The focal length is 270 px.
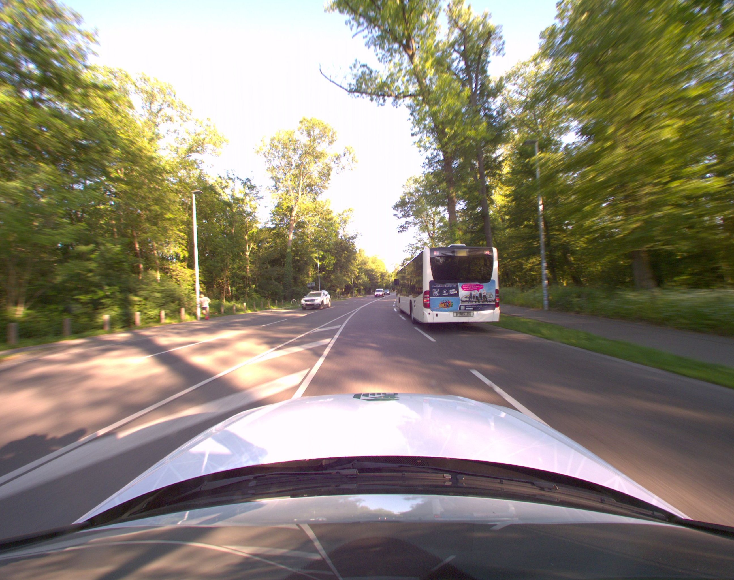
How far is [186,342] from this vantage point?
914cm

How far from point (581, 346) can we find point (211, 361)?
880cm

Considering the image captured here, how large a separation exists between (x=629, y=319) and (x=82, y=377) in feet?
49.1

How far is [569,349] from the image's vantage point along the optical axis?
6514 millimetres

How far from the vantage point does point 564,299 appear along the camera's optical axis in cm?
1294

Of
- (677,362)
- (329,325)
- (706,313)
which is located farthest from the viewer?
(329,325)

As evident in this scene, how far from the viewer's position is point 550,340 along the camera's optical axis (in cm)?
764

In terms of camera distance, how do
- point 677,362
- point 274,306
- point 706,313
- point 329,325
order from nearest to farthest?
point 677,362 → point 706,313 → point 329,325 → point 274,306

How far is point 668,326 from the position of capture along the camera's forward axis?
26.0 feet

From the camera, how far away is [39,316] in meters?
11.6

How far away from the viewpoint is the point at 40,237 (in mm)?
10221

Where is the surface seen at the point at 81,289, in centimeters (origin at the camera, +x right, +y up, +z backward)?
(-1443, -4, -1364)

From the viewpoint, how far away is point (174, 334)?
11.4 m

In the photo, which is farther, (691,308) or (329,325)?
(329,325)

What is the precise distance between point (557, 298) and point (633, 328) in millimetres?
5943

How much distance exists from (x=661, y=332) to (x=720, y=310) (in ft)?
3.88

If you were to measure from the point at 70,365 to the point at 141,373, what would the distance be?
254 centimetres

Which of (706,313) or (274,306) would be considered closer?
(706,313)

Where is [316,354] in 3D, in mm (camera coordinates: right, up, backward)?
(-1373, -1603, -6778)

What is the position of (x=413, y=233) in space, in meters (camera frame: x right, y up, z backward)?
(9.61, 12.68, -64.25)

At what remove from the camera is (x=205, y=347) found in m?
8.23

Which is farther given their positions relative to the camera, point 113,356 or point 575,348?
point 113,356

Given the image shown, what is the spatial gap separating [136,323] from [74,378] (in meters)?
11.9
